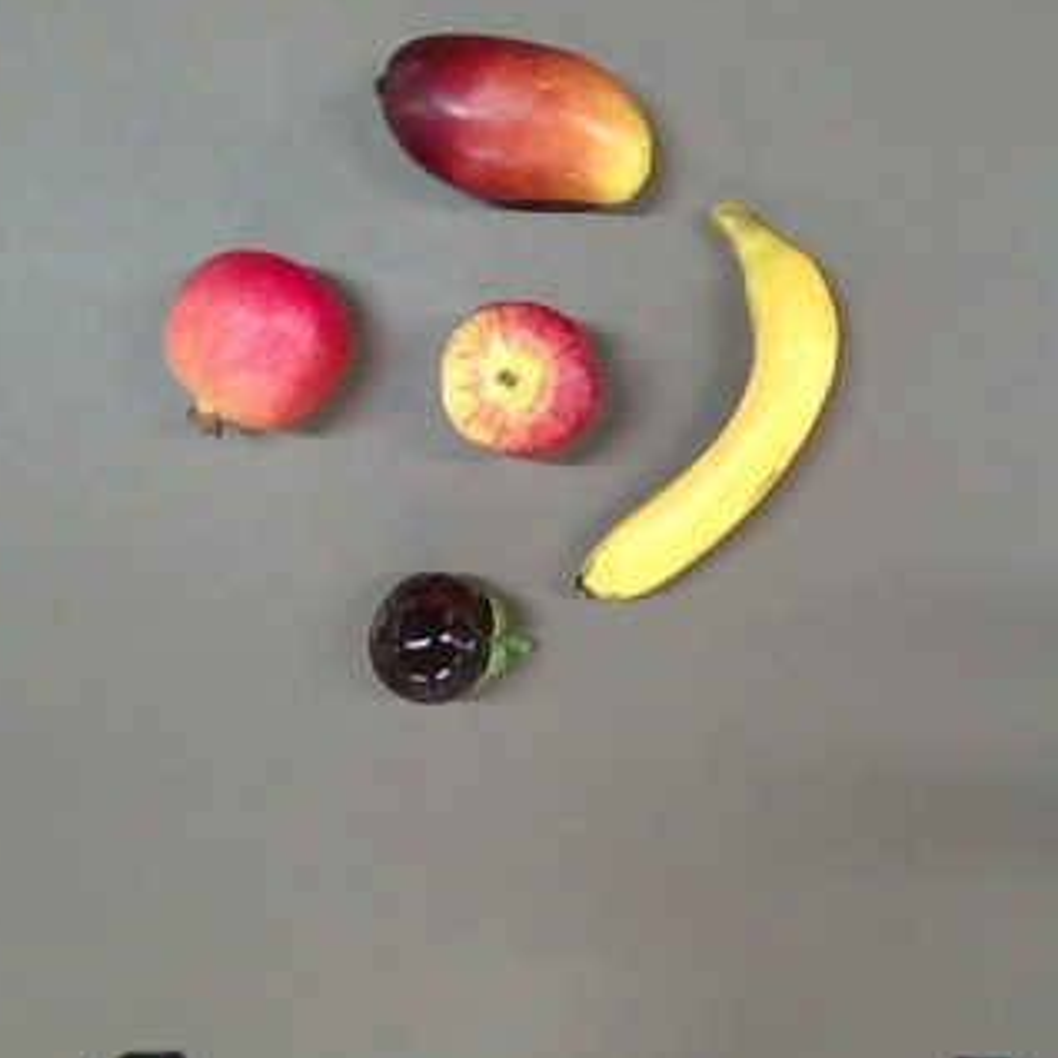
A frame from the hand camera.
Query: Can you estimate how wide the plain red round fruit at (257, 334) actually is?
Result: It's about 0.079m across.
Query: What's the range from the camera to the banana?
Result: Approximately 0.582m.
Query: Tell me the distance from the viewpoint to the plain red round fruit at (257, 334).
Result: Somewhere near 0.560m.
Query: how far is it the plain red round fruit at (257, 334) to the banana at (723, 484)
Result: Roughly 0.214m.
